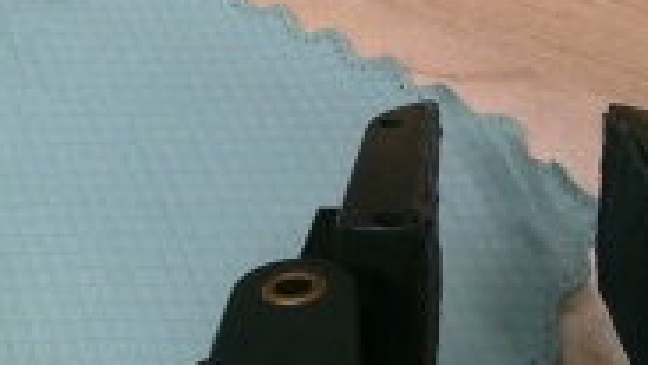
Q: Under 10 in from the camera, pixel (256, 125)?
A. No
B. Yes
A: B.
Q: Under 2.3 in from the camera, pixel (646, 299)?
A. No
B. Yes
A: A.
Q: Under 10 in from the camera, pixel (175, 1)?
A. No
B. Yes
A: B.
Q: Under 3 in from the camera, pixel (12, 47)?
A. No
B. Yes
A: A.
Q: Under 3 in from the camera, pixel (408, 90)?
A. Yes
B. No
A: B.
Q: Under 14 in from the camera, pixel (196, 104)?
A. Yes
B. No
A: A.
